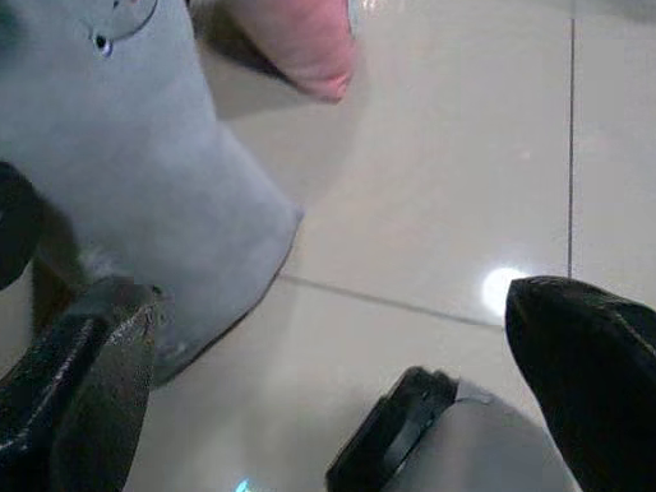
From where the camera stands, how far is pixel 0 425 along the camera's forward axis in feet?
0.18

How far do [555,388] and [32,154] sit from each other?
13.08 inches

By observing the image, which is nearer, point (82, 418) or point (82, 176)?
point (82, 418)

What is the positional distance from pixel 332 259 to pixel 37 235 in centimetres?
33.4

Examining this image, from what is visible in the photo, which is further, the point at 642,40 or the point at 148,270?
the point at 642,40

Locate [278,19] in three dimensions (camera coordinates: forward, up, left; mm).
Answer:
(615, 267, 59)

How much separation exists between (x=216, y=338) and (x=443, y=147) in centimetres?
37.8

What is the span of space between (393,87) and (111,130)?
0.47 metres

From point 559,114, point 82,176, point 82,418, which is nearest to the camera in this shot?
point 82,418

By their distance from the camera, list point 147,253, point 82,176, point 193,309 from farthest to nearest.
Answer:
point 193,309, point 147,253, point 82,176

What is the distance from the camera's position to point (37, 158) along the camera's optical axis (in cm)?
32.1

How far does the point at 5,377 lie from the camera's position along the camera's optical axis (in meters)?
0.06

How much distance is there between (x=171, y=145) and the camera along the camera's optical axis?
1.273 feet

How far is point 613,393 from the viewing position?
0.07 meters

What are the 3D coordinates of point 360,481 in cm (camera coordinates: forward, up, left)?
(20.9, -9.6, -1.3)

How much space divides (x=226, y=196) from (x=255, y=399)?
0.21 metres

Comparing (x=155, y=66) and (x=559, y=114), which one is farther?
(x=559, y=114)

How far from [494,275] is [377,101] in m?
0.28

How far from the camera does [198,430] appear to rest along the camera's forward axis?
502 mm

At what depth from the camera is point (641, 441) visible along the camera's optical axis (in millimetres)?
70

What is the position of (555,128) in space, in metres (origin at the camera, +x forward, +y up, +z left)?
(0.716, 0.158, -0.304)

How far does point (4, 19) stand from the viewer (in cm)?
27.9

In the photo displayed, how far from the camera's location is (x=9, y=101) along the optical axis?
29.7 cm
